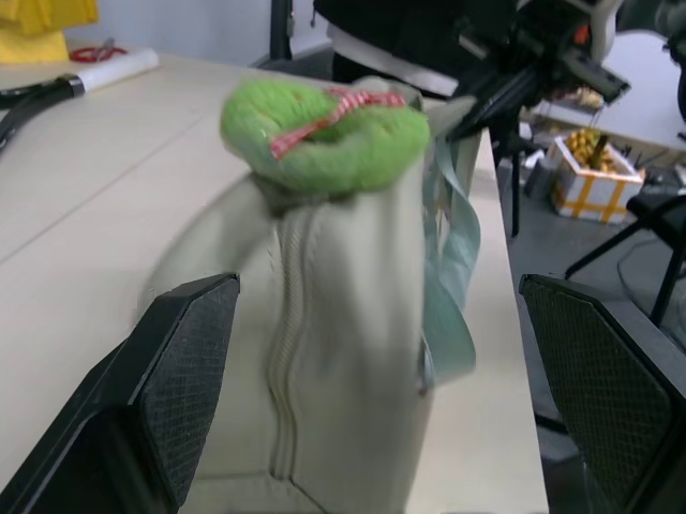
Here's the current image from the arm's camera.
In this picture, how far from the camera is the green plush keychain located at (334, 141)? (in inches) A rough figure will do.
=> Around 5 in
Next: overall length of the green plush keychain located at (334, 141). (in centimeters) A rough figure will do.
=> Around 7 cm
